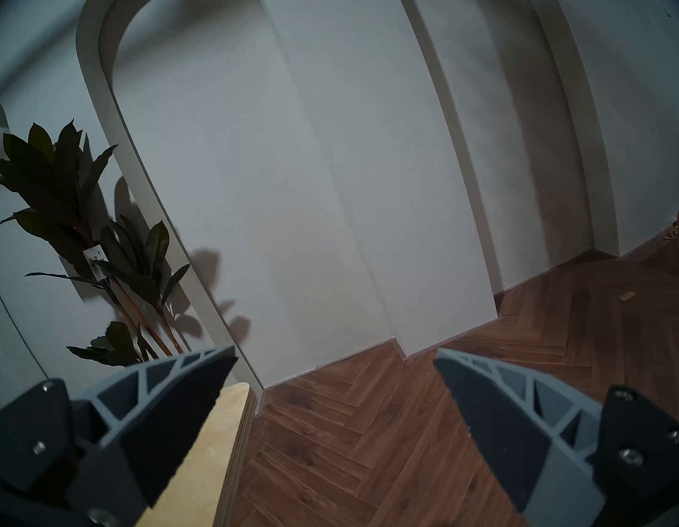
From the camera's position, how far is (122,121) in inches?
47.84

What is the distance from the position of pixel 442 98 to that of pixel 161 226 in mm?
1338

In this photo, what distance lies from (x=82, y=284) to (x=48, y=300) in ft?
1.59

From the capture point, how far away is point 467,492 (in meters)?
0.75

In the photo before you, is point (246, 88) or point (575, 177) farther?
point (575, 177)

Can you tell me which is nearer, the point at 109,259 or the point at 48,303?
the point at 109,259

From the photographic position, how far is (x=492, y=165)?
142.9cm

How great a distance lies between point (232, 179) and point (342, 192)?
1.719 feet

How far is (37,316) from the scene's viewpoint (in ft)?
4.59

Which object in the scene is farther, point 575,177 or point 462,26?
point 575,177

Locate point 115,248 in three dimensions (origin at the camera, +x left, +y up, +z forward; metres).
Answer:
(0.877, 0.061, 1.082)

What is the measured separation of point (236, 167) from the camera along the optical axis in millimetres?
1333

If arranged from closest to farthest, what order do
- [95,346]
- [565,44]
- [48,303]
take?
[95,346], [565,44], [48,303]

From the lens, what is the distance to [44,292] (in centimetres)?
137.2

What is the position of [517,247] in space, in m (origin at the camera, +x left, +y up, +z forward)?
(-0.951, 0.084, 1.551)

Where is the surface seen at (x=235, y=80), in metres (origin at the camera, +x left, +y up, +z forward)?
(0.452, 0.801, 1.234)

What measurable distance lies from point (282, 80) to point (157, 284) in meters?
1.02

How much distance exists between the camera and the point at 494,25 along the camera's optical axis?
4.115 ft

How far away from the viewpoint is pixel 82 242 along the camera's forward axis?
1.00m

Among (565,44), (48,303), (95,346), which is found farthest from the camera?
(48,303)

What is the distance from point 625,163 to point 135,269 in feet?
7.70

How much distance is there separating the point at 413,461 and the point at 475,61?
5.539 ft

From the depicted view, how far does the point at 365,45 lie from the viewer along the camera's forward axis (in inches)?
42.39
